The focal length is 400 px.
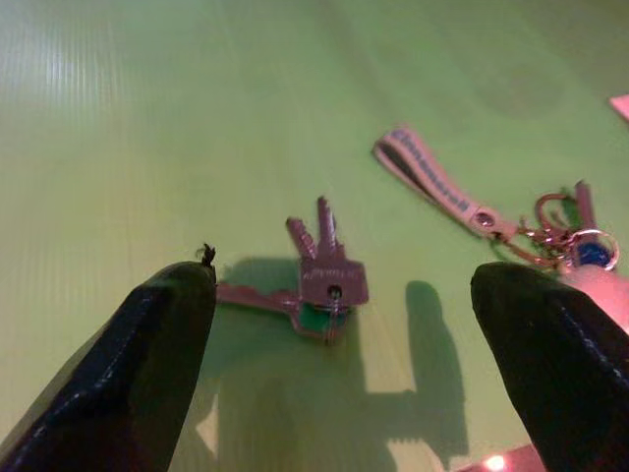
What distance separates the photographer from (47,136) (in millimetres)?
189

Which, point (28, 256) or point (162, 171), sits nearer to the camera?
point (28, 256)

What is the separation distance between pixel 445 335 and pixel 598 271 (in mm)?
62

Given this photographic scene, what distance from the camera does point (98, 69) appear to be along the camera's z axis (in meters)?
0.21

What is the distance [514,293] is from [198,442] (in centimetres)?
10.8

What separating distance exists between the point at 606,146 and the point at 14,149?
0.992 feet

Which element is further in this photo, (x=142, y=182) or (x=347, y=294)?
(x=142, y=182)

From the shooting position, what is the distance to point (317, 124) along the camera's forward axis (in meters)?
0.21

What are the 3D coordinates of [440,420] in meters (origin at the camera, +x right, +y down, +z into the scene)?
(0.043, 0.064, 0.140)

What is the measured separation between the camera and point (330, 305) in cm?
14.6

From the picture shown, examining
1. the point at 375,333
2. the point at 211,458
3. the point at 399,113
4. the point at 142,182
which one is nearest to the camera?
the point at 211,458

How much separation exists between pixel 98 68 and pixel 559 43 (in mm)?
287

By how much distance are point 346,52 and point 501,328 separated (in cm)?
20.2

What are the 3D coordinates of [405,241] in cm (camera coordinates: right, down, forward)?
(3.8, 0.2, 17.4)

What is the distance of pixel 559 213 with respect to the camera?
191 millimetres

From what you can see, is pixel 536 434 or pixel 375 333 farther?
pixel 375 333

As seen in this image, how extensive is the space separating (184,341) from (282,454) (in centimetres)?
7.4

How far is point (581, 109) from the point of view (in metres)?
0.23

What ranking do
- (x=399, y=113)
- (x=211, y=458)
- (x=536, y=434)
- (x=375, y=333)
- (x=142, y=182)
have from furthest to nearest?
(x=399, y=113), (x=142, y=182), (x=375, y=333), (x=211, y=458), (x=536, y=434)

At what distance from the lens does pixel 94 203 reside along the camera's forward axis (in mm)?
172

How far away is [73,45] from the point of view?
0.726ft

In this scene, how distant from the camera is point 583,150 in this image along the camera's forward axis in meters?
0.22

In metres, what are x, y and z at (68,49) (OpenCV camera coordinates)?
(-0.138, -0.104, 0.219)
